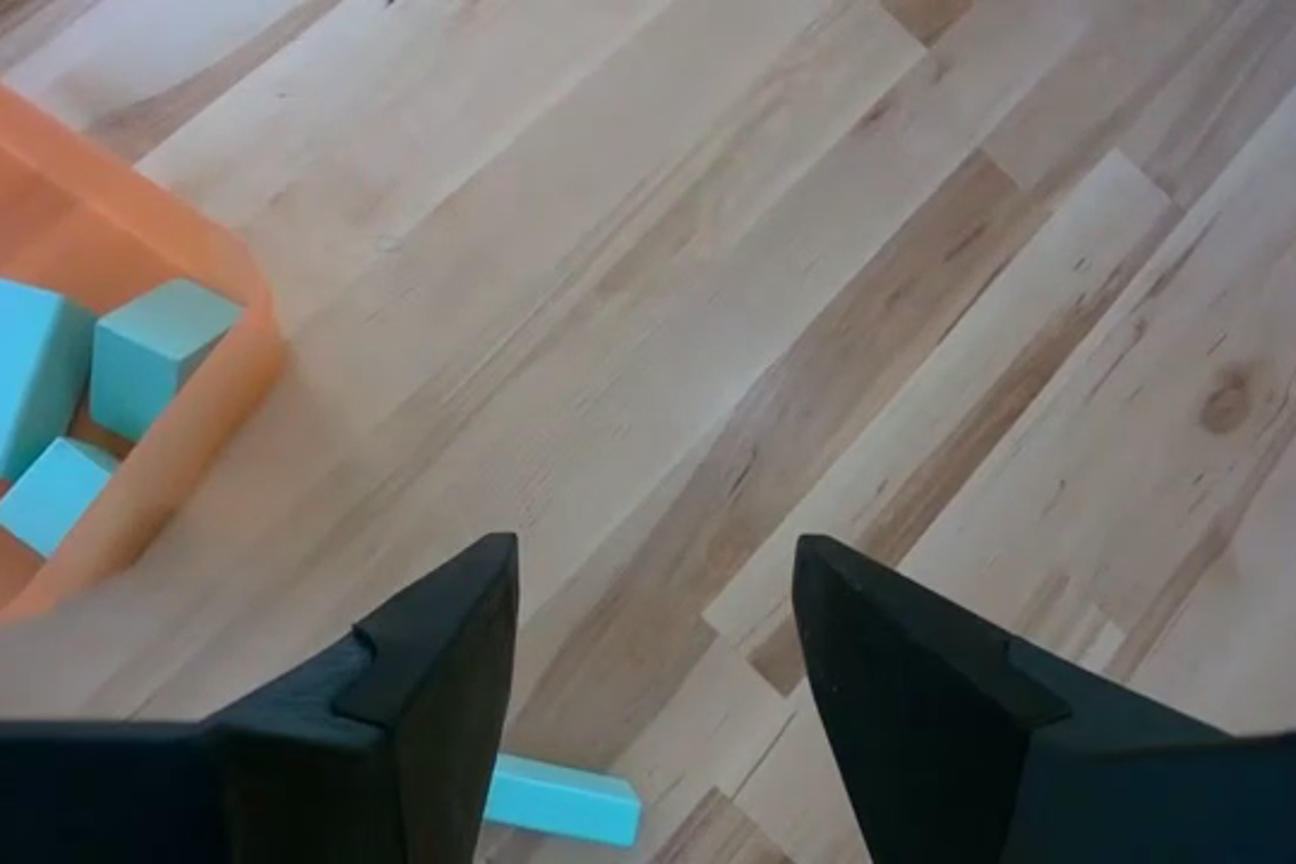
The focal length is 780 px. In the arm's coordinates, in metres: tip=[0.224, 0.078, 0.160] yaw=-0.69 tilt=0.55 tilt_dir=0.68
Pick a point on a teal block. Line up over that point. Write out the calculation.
Teal block: at (555, 805)
Spot straight below the gripper: (568, 584)
Offset right in the picture ≈ -0.007 m
Offset up in the picture ≈ -0.069 m
Picture right, in the arm's axes = (cos(yaw), sin(yaw)) = (cos(-0.69), sin(-0.69)) = (0.771, -0.637)
Picture up, in the arm's axes = (-sin(yaw), cos(yaw)) = (0.637, 0.771)
Move = offset right × picture right + offset up × picture up = -0.007 × (0.771, -0.637) + (-0.069) × (0.637, 0.771) = (-0.049, -0.049) m
New position = tip + move = (0.224, 0.078) + (-0.049, -0.049) = (0.175, 0.029) m
Distance to move = √((-0.049)² + (-0.049)²) = 0.069 m
Lined up before moving (within 0.02 m)? 0.069 ≥ 0.02, so no
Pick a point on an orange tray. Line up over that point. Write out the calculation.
Orange tray: at (186, 411)
Spot straight below the gripper: (568, 584)
Offset right in the picture ≈ -0.116 m
Offset up in the picture ≈ 0.048 m
Picture right, in the arm's axes = (cos(yaw), sin(yaw)) = (cos(-0.69), sin(-0.69)) = (0.771, -0.637)
Picture up, in the arm's axes = (-sin(yaw), cos(yaw)) = (0.637, 0.771)
Move = offset right × picture right + offset up × picture up = -0.116 × (0.771, -0.637) + 0.048 × (0.637, 0.771) = (-0.059, 0.111) m
New position = tip + move = (0.224, 0.078) + (-0.059, 0.111) = (0.165, 0.189) m
Distance to move = √((-0.059)² + 0.111²) = 0.126 m
Lined up before moving (within 0.02 m)? 0.126 ≥ 0.02, so no
